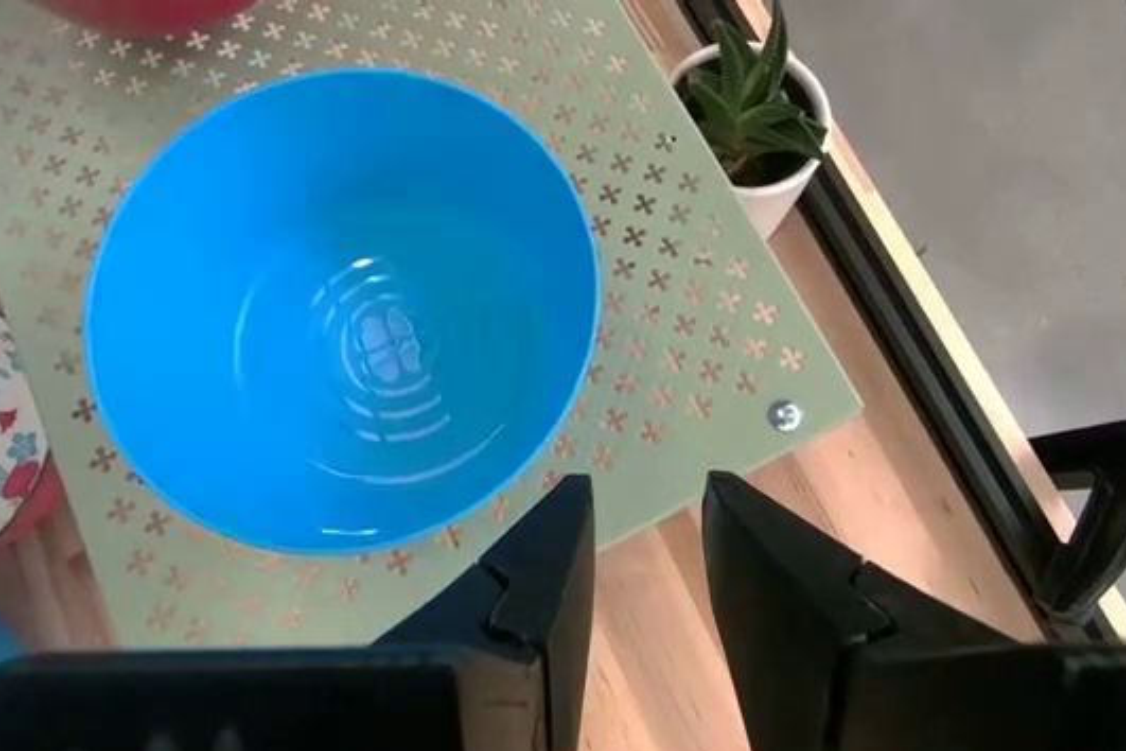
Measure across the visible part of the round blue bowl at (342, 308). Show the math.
Physical size ≈ 11.7 cm
Opposite edges: (137, 469), (545, 154)
Apparent size = √((545 - 137)² + (469 - 154)²) = 515 px
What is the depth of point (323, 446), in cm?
19.5
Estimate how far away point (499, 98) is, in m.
0.224
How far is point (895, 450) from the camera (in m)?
0.339
